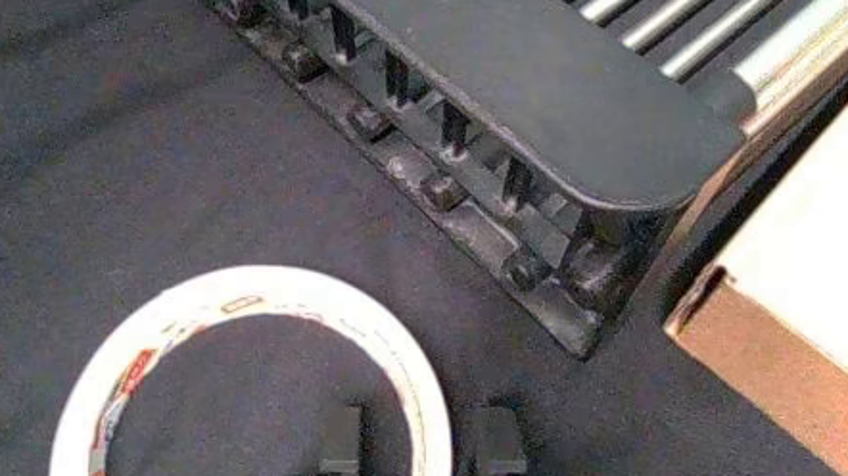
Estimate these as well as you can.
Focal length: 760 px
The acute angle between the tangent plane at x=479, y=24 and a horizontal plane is 2 deg.
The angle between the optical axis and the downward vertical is 30 deg.
